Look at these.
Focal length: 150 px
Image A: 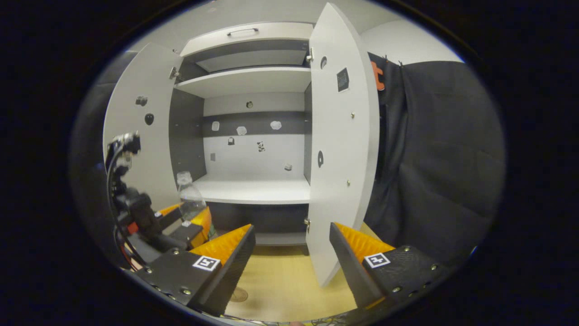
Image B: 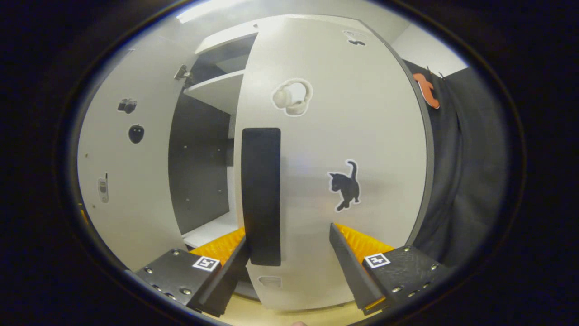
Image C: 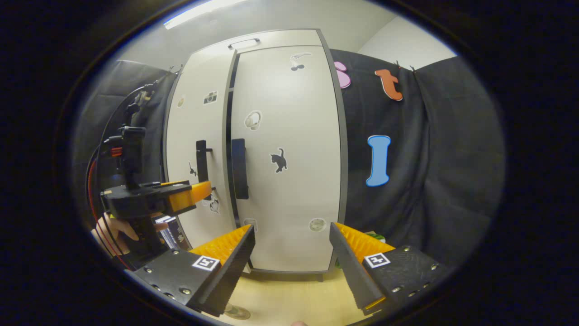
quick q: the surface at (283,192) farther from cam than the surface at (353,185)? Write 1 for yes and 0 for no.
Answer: 0
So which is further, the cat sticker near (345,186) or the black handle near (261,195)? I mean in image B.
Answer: The cat sticker, I'd say.
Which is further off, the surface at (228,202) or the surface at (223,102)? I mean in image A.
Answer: The surface at (223,102).
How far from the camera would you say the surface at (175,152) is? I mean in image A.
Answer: The depth is 40.6 cm.
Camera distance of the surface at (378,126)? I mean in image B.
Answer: The surface at (378,126) sits about 13.5 cm away.
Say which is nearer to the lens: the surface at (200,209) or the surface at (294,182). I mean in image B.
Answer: Looks like the surface at (294,182).
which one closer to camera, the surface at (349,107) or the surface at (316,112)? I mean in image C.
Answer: It's the surface at (316,112).
